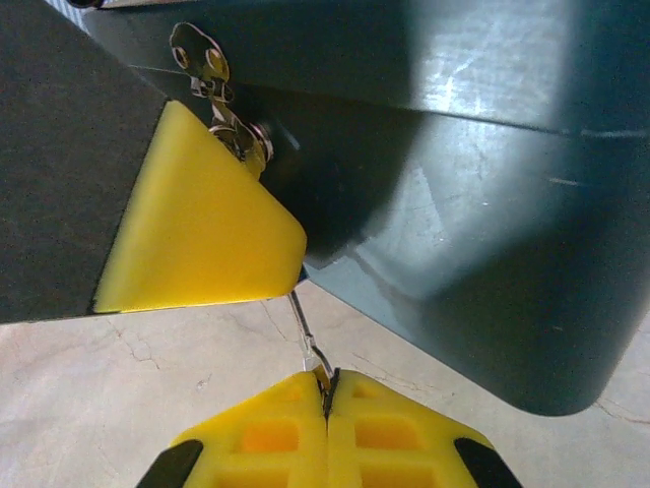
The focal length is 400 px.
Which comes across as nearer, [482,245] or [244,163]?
[482,245]

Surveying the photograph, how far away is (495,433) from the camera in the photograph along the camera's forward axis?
13.1 centimetres

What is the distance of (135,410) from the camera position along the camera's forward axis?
8.74 inches

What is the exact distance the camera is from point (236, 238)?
0.233 feet

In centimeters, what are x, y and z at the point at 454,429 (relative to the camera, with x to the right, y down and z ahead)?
(2.2, 3.0, 6.5)

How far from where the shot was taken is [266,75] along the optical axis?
0.245 ft

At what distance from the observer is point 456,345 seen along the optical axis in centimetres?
7.8

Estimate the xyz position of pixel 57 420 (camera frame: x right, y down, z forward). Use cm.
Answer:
(-17.0, 11.3, 25.5)

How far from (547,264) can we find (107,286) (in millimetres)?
64

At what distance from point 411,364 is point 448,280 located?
3.71 inches

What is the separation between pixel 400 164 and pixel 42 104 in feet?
0.171

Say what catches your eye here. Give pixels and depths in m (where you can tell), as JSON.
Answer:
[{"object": "thin silvery key", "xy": [305, 327]}, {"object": "tin", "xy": [457, 203], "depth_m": 0.061}]

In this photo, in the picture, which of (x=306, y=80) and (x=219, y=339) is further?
(x=219, y=339)

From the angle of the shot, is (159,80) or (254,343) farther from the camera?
(254,343)

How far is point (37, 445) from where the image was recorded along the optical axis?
0.255m

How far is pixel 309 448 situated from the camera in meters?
0.061

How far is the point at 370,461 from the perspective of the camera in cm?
5.8

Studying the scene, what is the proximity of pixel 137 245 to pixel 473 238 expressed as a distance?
0.170ft
